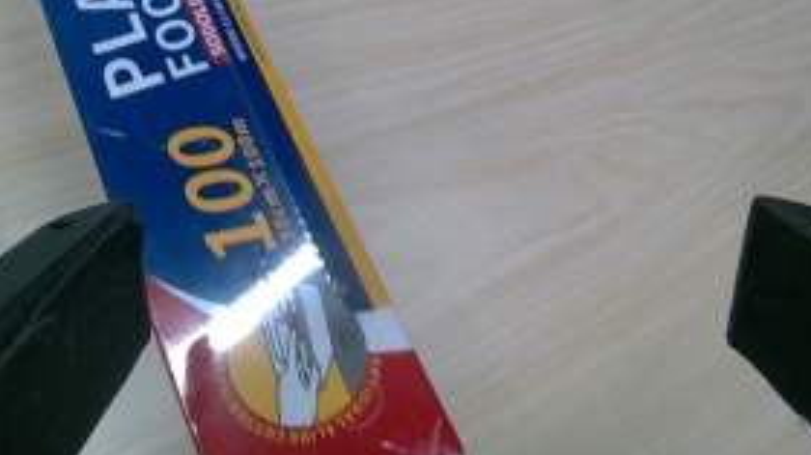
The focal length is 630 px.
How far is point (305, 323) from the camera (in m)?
0.137
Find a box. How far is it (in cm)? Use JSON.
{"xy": [314, 412], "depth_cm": 13.1}
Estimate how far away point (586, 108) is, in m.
0.252
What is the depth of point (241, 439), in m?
0.127
